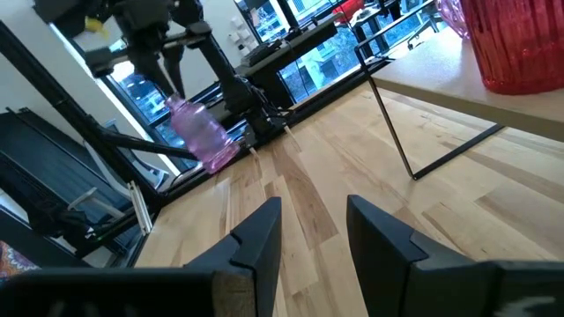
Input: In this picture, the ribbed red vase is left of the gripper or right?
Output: right
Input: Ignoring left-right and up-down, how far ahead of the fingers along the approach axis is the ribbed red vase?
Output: around 0.054 metres
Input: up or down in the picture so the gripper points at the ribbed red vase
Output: up
